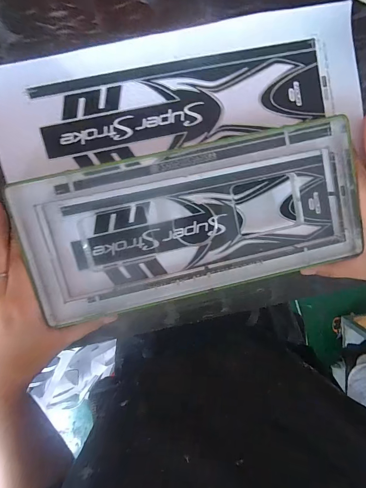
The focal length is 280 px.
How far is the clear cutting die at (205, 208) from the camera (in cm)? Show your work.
Edge pixels: (24, 257), (357, 185)
Physical span ≈ 32.9 cm
Span in pixels = √((357 − 24)² + (257 − 185)²) = 341 px
Distance from the camera = focal length × physical span / span in pixels = 280 × 32.9 / 341 = 27.0 cm
